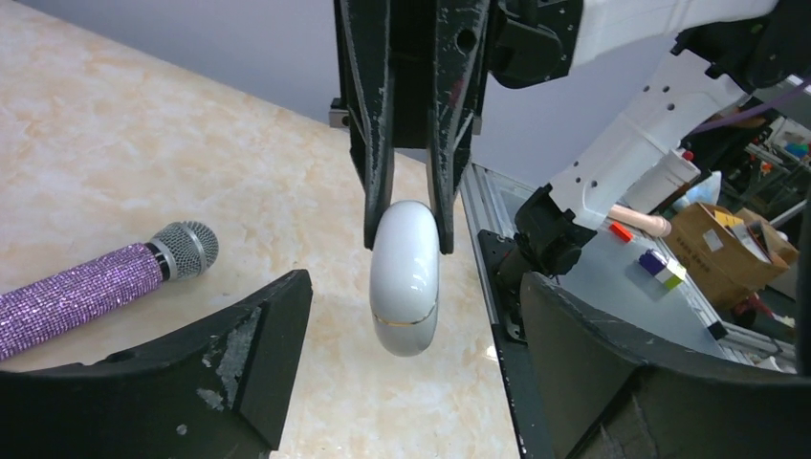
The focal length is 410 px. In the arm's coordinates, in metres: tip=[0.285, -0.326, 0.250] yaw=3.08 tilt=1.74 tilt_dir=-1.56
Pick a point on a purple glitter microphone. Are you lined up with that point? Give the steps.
Purple glitter microphone: at (57, 303)
Going straight down, the gripper lands at: (412, 283)
Error right in the image ≈ -0.178 m
Error up in the image ≈ 0.078 m (measured in the arm's xy plane; from this camera angle, the point appears below the landing spot)
Image right, in the arm's axes = (cos(yaw), sin(yaw)) = (cos(3.08), sin(3.08)) = (-0.998, 0.062)
Image up, in the arm's axes = (-sin(yaw), cos(yaw)) = (-0.062, -0.998)
Move = error right × image right + error up × image up = -0.178 × (-0.998, 0.062) + 0.078 × (-0.062, -0.998) = (0.173, -0.089) m
New position = tip + move = (0.285, -0.326) + (0.173, -0.089) = (0.458, -0.415) m
Length of the move = √(0.173² + (-0.089)²) = 0.195 m
Lined up (within 0.02 m)? 0.195 ≥ 0.02, so no
